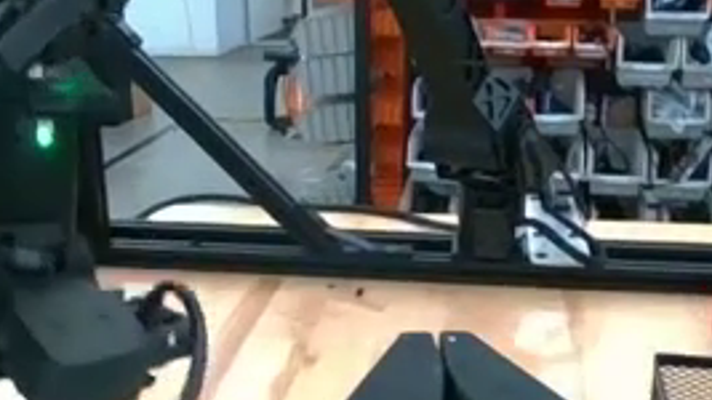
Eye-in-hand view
Question: I want to know how far the spot at x=590, y=81 is from the camera.
Answer: about 2.111 metres

Question: I want to know how far the spot at x=508, y=228 is from the camera.
Answer: about 0.709 metres

Question: I want to know how far the spot at x=313, y=17 is from the camera.
Answer: about 2.660 metres

Question: I want to know how far the spot at x=6, y=140 is from the camera.
Answer: about 0.348 metres

Question: I want to know how far the spot at x=46, y=268 is from the camera.
Answer: about 0.362 metres

Question: I want to know how far the spot at x=22, y=233 is from the camera.
Answer: about 0.360 metres

